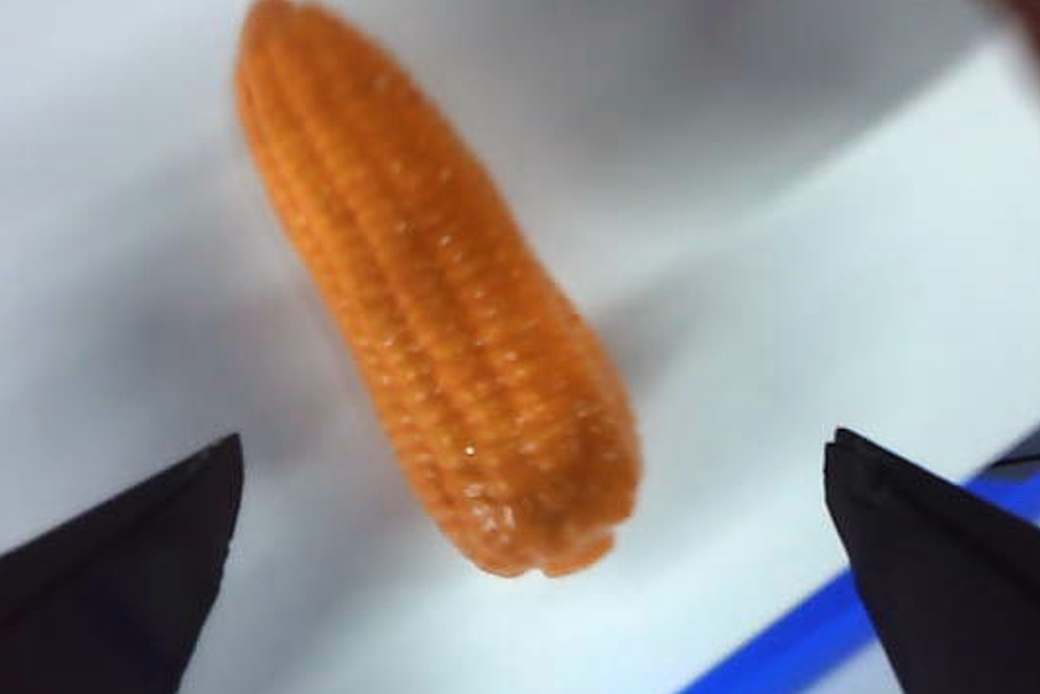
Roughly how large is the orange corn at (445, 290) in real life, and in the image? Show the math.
Physical size ≈ 12.6 cm
Edge pixels: (305, 5), (581, 566)
Apparent size = sqrt((581 - 305)^2 + (566 - 5)^2) = 625 px
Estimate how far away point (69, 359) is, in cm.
20.9
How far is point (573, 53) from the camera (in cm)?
22.7
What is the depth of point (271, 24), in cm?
18.2
